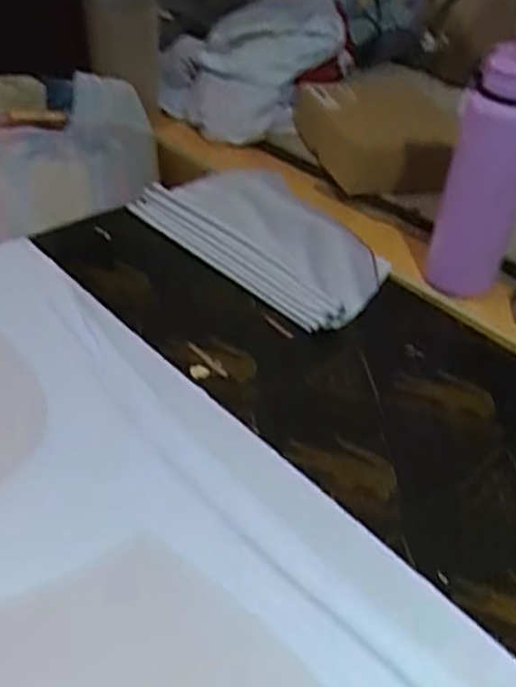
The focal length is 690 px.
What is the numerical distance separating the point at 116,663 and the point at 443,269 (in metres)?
0.658

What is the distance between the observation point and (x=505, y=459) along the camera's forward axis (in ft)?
2.240

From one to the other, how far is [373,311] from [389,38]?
0.972 meters

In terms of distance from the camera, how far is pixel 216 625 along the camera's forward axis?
52.0 centimetres

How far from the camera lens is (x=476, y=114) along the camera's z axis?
0.782 metres

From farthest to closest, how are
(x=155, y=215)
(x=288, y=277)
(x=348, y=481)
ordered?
1. (x=155, y=215)
2. (x=288, y=277)
3. (x=348, y=481)

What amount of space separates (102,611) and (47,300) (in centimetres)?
37.6

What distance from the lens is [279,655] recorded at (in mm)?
508

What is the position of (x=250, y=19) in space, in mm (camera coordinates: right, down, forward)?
(-14, -597, 1296)

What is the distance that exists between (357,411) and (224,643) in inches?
11.18

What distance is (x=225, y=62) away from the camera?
1181 millimetres

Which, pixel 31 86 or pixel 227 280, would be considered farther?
pixel 31 86

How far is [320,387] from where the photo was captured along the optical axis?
2.424ft

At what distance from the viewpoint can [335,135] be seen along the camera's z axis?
108.5 cm

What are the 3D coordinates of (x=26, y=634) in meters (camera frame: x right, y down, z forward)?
(-0.176, 0.222, 0.515)

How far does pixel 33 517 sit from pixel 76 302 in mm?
274

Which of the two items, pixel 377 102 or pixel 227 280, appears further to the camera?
pixel 377 102

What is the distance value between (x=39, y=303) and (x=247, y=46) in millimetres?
682

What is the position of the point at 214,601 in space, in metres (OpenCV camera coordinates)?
(-0.034, 0.201, 0.530)

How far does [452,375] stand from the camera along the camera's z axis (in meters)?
0.778

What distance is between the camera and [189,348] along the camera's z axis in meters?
0.763

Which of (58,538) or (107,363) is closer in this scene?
(58,538)

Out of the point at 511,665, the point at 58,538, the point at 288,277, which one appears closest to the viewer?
the point at 511,665
